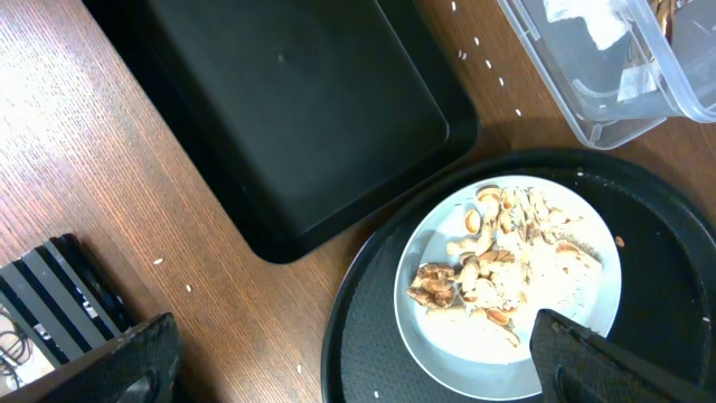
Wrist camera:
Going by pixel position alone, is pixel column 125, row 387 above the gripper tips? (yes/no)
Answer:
no
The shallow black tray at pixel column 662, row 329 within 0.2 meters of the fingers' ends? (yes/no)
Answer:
no
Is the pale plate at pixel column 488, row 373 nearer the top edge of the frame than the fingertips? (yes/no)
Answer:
no
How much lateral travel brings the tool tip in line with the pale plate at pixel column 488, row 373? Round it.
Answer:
0.11 meters right
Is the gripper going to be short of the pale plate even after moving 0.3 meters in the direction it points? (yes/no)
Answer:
no
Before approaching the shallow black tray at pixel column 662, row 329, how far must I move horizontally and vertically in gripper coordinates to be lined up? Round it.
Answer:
0.27 meters right / 0.17 meters down
